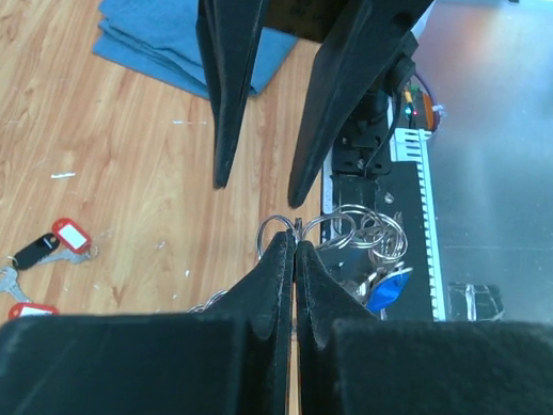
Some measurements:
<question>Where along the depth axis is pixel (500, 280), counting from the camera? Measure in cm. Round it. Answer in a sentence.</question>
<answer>The depth of pixel (500, 280) is 45 cm.</answer>
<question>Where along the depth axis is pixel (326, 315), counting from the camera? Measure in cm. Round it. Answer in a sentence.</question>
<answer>The depth of pixel (326, 315) is 8 cm.</answer>
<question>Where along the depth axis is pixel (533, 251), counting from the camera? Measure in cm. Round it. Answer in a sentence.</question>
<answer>The depth of pixel (533, 251) is 46 cm.</answer>
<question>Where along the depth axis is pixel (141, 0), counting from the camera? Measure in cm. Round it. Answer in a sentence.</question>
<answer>The depth of pixel (141, 0) is 57 cm.</answer>
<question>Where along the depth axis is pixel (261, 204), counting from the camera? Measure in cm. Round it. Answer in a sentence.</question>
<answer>The depth of pixel (261, 204) is 47 cm.</answer>
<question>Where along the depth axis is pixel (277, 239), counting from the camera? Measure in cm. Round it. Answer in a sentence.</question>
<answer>The depth of pixel (277, 239) is 13 cm.</answer>
